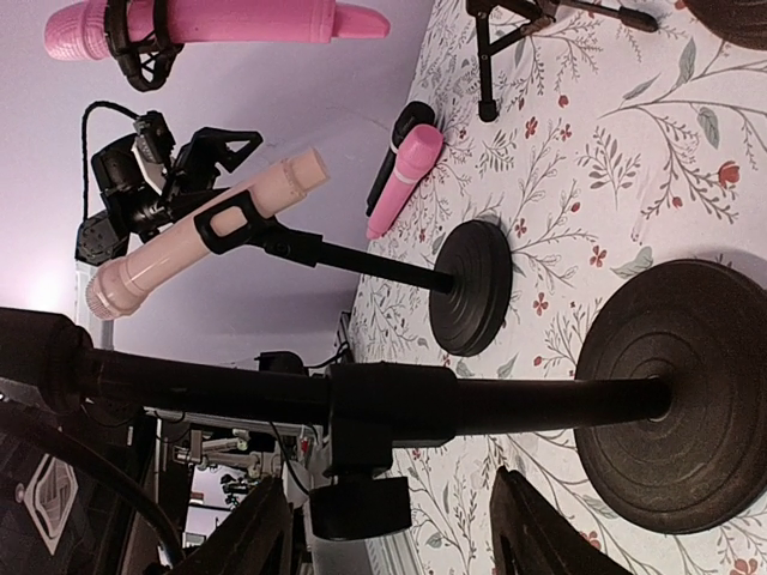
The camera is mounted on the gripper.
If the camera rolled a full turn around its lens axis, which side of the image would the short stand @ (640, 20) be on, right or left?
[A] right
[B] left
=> A
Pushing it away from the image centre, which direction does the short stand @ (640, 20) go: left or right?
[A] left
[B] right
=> B
